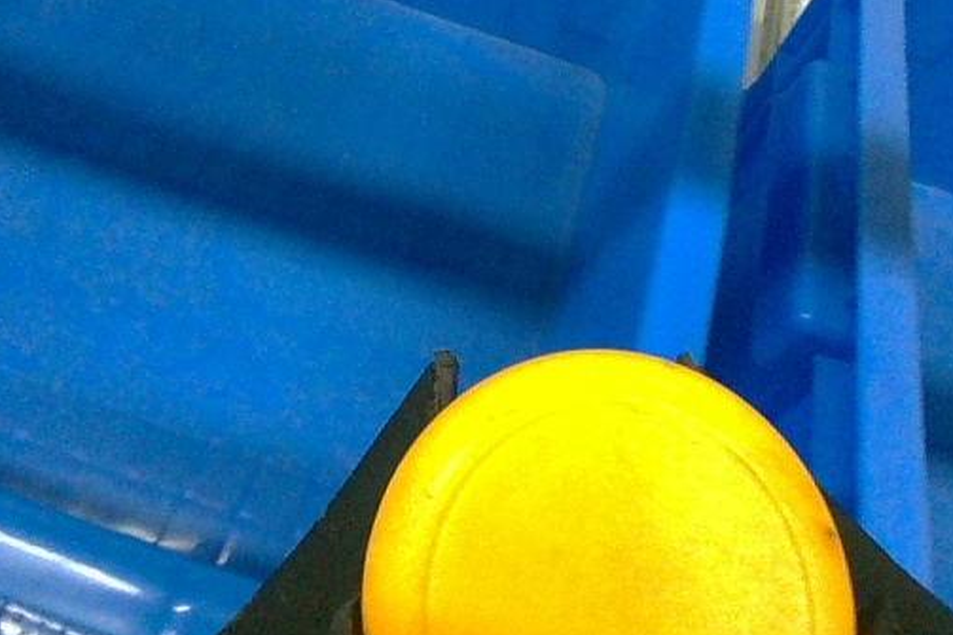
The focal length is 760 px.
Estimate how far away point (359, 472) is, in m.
0.070
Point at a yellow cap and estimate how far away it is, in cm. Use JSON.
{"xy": [603, 501], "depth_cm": 6.3}
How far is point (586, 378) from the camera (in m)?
0.069
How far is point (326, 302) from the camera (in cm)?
33.8
